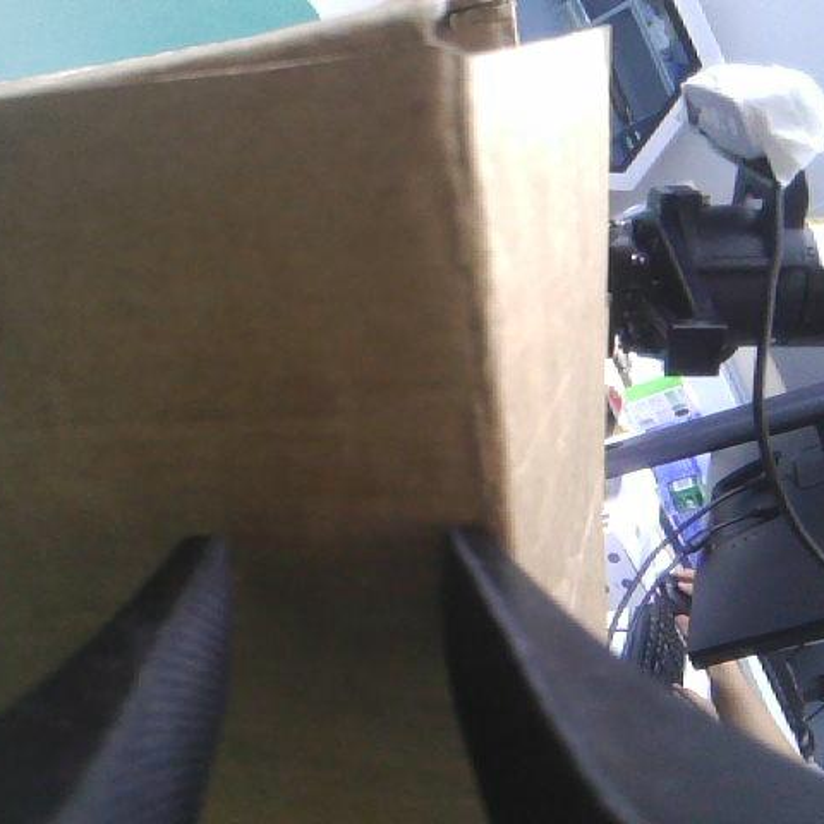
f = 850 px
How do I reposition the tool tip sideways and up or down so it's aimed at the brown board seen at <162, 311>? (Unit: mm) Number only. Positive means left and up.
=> (+23, +40)
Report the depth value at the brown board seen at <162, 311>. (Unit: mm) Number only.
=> 112
